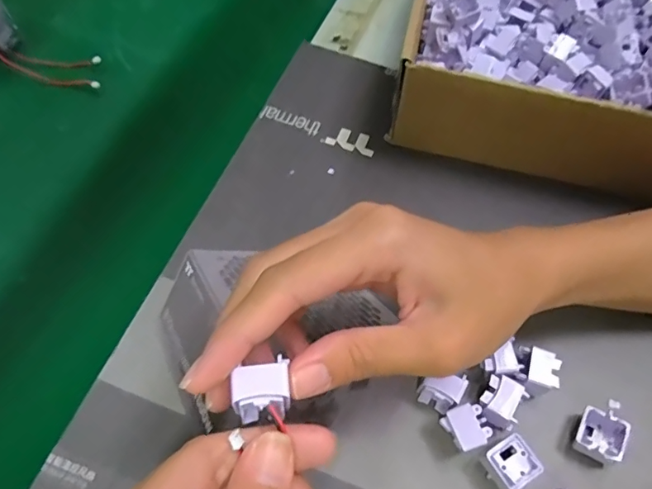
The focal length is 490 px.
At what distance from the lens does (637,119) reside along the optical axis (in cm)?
27.2

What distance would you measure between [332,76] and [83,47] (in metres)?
0.21

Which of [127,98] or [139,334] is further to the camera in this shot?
[127,98]

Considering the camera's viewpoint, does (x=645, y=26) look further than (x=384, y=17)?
No

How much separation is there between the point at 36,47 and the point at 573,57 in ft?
1.38

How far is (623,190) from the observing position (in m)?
0.32

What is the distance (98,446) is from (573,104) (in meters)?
0.30

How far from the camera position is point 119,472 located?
0.23 m

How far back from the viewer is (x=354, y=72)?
1.252 ft

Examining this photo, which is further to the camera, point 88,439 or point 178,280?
point 178,280

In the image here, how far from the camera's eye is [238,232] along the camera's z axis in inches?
11.70

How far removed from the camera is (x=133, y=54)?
40.8 centimetres

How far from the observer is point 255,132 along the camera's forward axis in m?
0.34

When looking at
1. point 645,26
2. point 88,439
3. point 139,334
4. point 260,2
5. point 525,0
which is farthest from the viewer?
point 260,2

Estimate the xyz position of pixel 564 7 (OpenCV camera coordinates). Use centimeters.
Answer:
(18.4, -18.3, 38.0)

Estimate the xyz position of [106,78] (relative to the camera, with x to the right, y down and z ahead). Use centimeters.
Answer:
(-17.7, -13.4, 39.7)

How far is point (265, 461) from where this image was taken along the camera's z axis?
15.6 centimetres

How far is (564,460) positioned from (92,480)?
0.23 metres

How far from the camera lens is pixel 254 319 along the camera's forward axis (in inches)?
6.50

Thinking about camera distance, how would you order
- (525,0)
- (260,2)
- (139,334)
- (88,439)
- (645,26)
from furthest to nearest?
(260,2), (525,0), (645,26), (139,334), (88,439)

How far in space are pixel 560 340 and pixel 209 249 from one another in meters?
0.21

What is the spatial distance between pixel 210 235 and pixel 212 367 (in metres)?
0.14

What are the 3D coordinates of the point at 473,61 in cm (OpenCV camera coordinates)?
(9.7, -12.1, 32.4)
